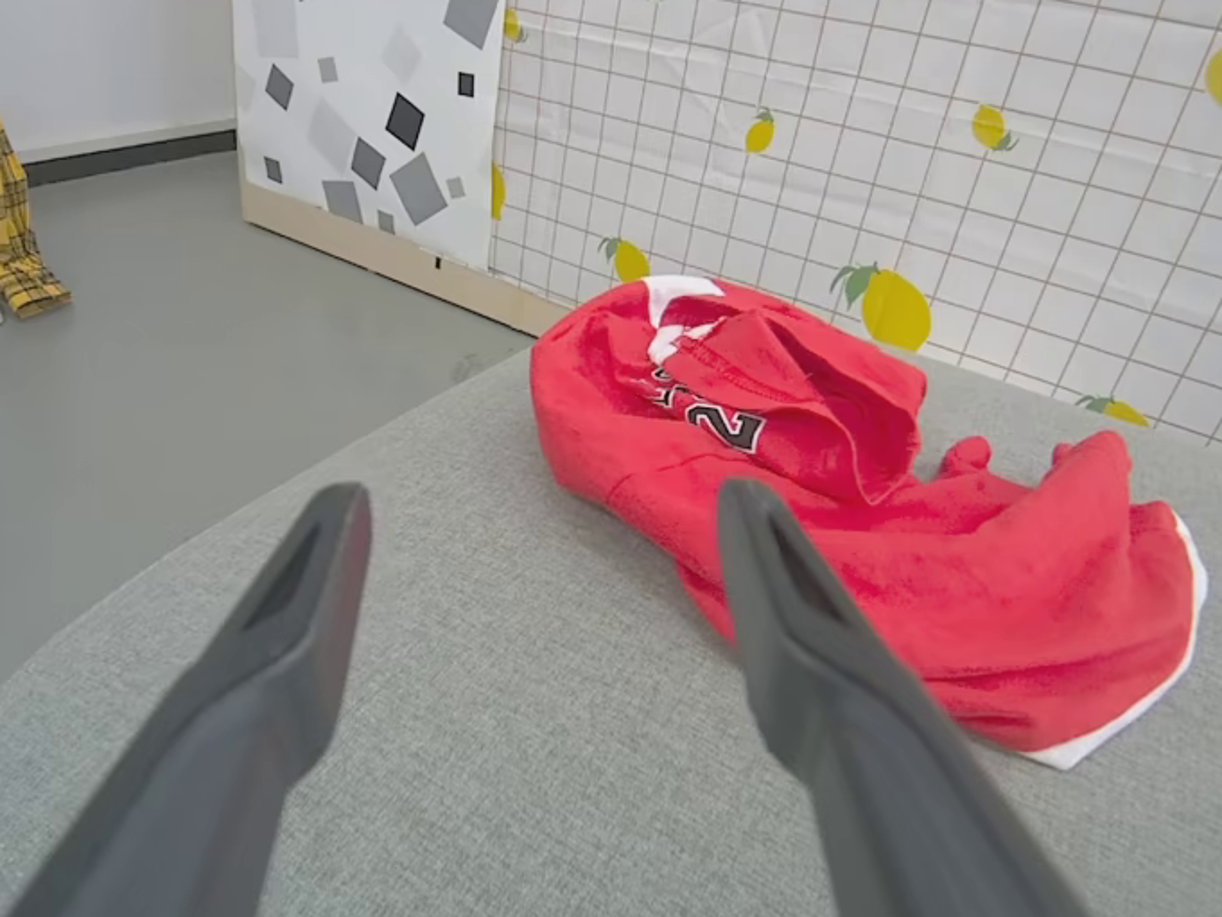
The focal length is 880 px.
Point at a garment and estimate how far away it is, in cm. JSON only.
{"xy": [1025, 589], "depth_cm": 27.7}
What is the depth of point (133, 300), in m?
1.327
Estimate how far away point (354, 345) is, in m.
1.249
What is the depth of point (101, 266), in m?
1.434
